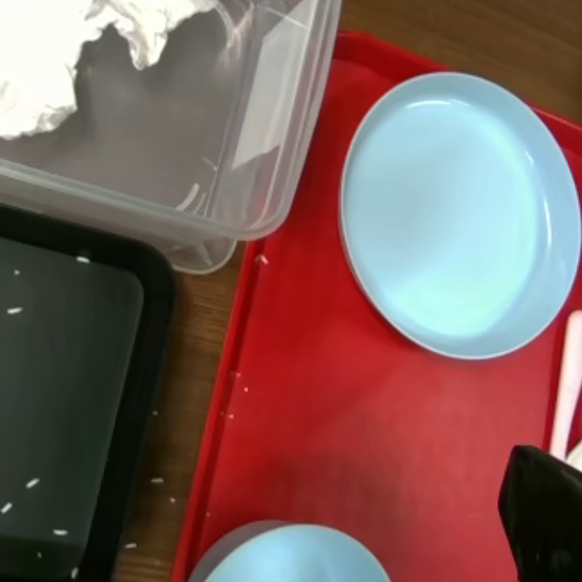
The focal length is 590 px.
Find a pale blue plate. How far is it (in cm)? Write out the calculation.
Pixel: (460, 216)
Edges: (460, 74), (460, 356)
Size in the image = 356 − 74 = 282 px
True size ≈ 18.5 cm
Depth = focal length × true size ÷ size in the image = 590 × 18.5 ÷ 282 = 38.7 cm
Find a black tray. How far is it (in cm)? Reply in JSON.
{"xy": [36, 385], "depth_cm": 30.3}
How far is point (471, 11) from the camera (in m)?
0.416
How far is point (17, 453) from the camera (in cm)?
29.6
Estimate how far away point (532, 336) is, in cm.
37.5
